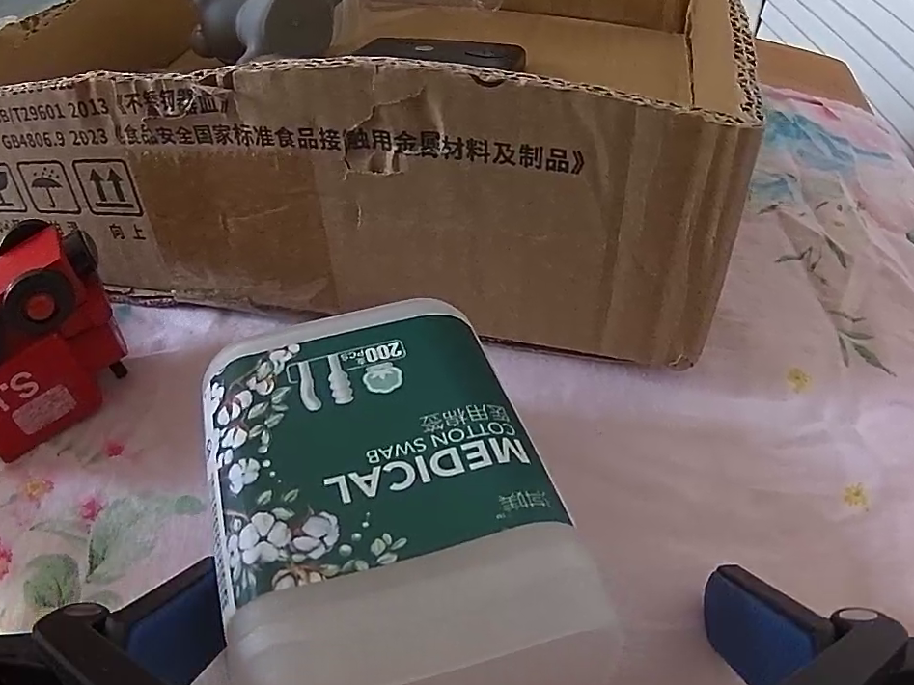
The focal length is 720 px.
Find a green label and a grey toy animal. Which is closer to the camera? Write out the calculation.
Green label: at (367, 449), depth ≈ 12.5 cm
Grey toy animal: at (249, 13), depth ≈ 23.6 cm
Comparison: 12.5 < 23.6
Closer to the camera: green label
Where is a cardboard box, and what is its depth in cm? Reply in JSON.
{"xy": [571, 196], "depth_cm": 14.9}
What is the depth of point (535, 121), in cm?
13.8
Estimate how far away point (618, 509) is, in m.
0.164
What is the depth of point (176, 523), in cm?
16.0
